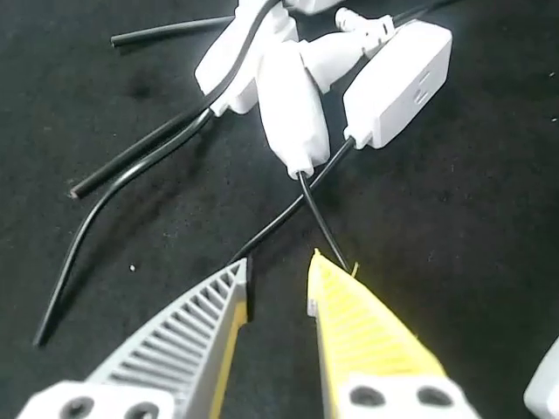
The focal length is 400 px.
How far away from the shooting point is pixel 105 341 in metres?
0.17

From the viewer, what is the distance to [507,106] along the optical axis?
17.8cm

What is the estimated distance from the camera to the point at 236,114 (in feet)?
0.65

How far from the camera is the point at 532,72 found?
182 millimetres

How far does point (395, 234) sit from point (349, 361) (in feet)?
0.29

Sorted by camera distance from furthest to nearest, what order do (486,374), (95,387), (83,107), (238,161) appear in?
(83,107)
(238,161)
(486,374)
(95,387)

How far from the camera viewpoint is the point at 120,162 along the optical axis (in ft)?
0.64

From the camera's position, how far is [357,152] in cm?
18.0

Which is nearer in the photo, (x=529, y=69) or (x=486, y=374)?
(x=486, y=374)

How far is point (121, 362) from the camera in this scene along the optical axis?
0.273 feet

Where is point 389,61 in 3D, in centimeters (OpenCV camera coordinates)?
(4.8, -5.7, 15.9)

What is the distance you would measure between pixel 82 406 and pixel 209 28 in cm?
19.8

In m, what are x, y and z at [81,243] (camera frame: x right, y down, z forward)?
(-0.088, 0.018, 0.185)

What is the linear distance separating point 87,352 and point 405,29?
18.7 centimetres

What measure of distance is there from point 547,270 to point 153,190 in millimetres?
168

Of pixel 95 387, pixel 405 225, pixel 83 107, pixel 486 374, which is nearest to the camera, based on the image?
pixel 95 387

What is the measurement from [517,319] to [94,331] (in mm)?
168

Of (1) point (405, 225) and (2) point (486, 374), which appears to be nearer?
(2) point (486, 374)

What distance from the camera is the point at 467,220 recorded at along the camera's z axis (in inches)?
6.39

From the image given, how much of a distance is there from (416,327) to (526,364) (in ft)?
0.13

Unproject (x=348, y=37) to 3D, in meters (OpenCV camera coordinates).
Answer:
(0.032, -0.070, 0.166)

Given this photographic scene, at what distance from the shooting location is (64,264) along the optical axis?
0.18 metres

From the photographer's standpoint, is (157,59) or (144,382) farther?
(157,59)
